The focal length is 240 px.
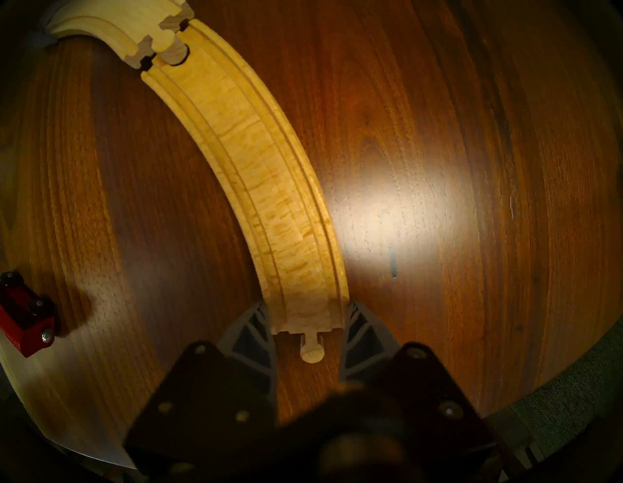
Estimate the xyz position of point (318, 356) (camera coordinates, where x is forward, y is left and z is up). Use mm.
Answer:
(118, -5, -60)

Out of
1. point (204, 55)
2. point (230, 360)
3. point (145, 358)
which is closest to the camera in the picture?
point (230, 360)

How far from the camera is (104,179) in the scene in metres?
0.113

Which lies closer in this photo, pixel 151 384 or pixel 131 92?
pixel 131 92

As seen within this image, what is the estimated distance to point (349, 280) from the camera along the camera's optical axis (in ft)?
0.397

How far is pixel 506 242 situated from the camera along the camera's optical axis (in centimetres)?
11.9

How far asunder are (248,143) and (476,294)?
0.462 feet

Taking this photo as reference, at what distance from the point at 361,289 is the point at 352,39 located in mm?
128

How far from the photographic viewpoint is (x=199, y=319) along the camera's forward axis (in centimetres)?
12.3

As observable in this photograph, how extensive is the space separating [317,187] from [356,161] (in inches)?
1.17

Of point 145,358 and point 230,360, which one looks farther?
point 145,358

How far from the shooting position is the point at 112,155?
11.1 centimetres

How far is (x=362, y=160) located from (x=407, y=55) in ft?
0.202

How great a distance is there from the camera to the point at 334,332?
124 mm

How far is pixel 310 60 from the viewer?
0.351ft

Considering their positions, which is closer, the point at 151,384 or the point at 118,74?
the point at 118,74

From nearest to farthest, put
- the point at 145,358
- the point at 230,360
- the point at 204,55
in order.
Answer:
the point at 230,360 < the point at 204,55 < the point at 145,358

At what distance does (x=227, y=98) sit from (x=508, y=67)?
0.159 meters

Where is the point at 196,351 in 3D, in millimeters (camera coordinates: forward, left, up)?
(75, 37, -38)

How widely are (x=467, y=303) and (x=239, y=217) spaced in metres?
0.130

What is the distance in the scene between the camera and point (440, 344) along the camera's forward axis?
126 mm

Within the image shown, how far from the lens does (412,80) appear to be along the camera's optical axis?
0.108m

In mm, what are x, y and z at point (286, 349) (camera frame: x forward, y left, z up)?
(125, 12, -60)
